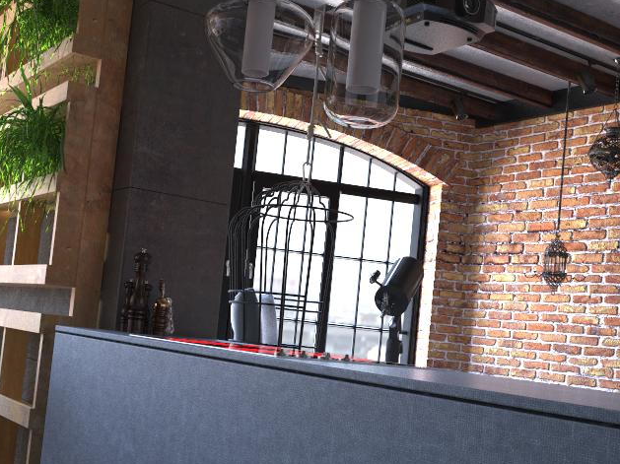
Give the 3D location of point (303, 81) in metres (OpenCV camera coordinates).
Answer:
(-0.05, -1.09, 6.36)

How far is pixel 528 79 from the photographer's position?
5988mm

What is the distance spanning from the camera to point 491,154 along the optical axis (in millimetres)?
6641

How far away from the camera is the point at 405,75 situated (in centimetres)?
611

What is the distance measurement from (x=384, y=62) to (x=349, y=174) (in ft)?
140

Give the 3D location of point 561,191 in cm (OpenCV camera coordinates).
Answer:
(161, -26, 573)

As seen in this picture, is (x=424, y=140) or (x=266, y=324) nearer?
(x=266, y=324)

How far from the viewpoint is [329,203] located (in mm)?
6667

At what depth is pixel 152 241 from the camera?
10.0ft

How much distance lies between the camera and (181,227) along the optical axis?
3134 mm

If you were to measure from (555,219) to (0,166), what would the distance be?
4.09 meters

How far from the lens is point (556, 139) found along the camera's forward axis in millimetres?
6174

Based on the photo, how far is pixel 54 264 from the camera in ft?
9.87

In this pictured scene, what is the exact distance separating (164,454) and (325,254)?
456 centimetres

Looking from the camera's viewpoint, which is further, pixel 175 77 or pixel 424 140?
pixel 424 140

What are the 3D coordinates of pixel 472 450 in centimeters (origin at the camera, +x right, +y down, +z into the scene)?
(24, 33, 132)

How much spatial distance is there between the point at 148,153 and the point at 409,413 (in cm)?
188

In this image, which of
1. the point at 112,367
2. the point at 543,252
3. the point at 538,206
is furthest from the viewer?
the point at 538,206

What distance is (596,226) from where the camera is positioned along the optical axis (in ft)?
19.0

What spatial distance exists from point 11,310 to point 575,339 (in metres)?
3.84

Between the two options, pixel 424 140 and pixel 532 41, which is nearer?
pixel 532 41

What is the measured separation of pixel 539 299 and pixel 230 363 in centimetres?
451

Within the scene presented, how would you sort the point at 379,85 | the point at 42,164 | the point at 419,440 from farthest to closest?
the point at 42,164 → the point at 379,85 → the point at 419,440
